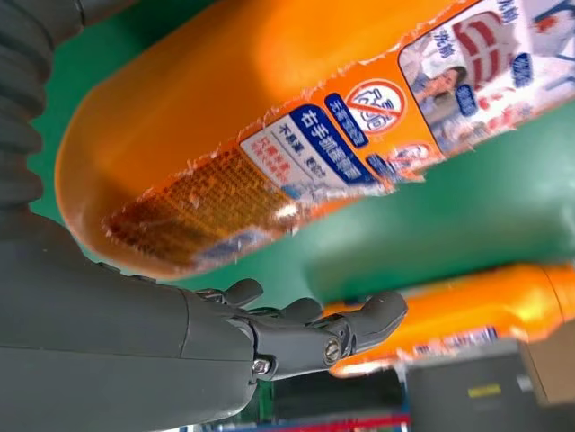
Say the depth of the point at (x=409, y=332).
14.7 in
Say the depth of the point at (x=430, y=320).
14.6 in
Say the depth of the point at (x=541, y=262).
15.1 in
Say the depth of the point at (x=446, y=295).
14.9 in
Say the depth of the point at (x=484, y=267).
15.4 in
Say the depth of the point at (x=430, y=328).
14.5 in
